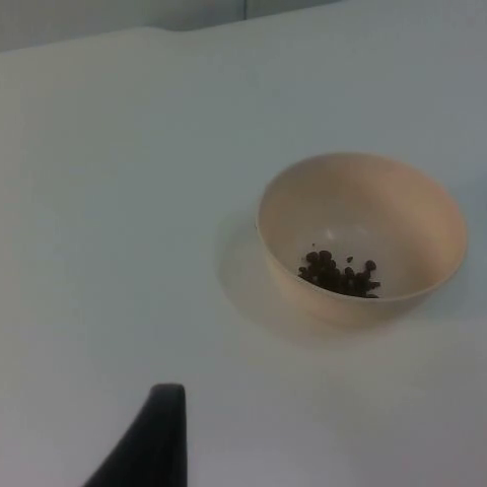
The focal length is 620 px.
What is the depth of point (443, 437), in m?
0.411
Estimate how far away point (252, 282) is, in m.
0.494
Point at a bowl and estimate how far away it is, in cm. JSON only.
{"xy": [362, 207], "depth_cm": 52.3}
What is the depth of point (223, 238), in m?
0.525
